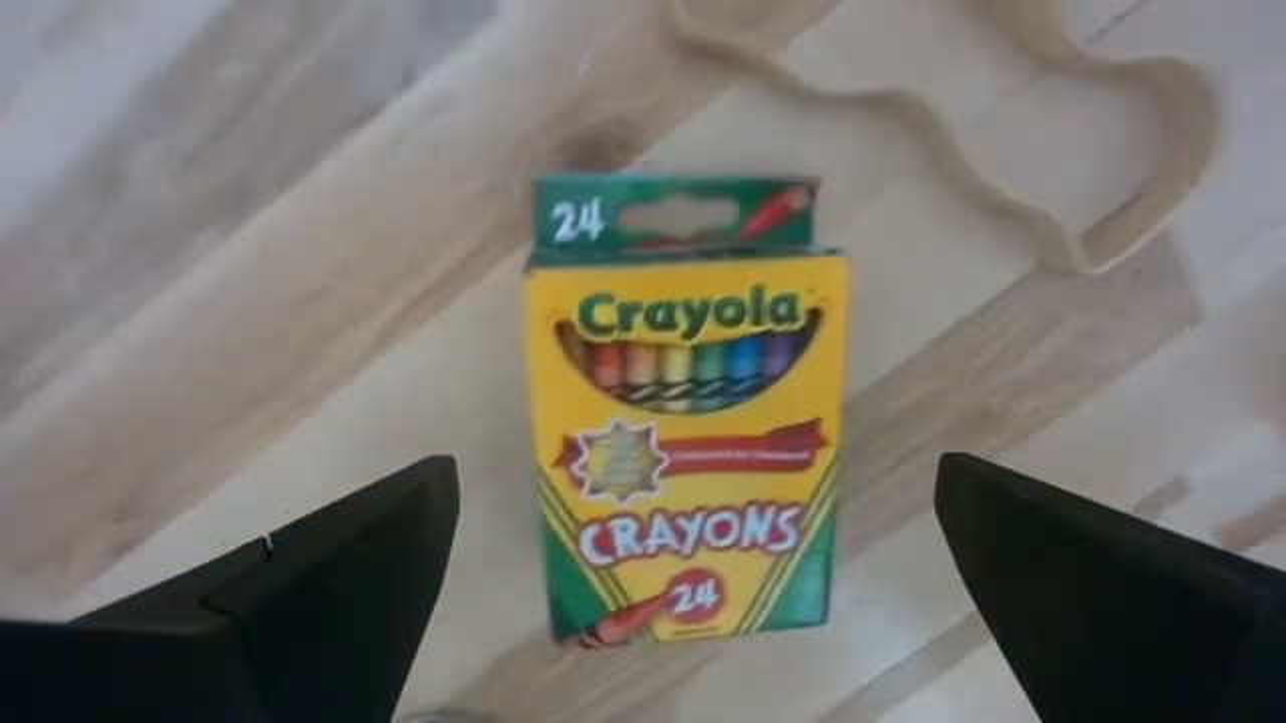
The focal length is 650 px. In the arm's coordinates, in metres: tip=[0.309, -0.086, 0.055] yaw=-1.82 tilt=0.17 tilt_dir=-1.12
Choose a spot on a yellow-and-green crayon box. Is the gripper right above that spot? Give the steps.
Yellow-and-green crayon box: pixel (686, 410)
Going straight down, the gripper lands at: (672, 416)
Offset right in the picture ≈ 0.003 m
Offset up in the picture ≈ 0.001 m
Picture right, in the arm's axes = (cos(yaw), sin(yaw)) = (cos(-1.82), sin(-1.82)) = (-0.247, -0.969)
Picture up, in the arm's axes = (-sin(yaw), cos(yaw)) = (0.969, -0.247)
Move = offset right × picture right + offset up × picture up = 0.003 × (-0.247, -0.969) + 0.001 × (0.969, -0.247) = (0.000, -0.003) m
Goal = tip + move = (0.309, -0.086) + (0.000, -0.003) = (0.309, -0.089) m
Distance to move = √(0.000² + (-0.003)²) = 0.003 m
Lined up (within 0.02 m)? 0.003 < 0.02, so yes
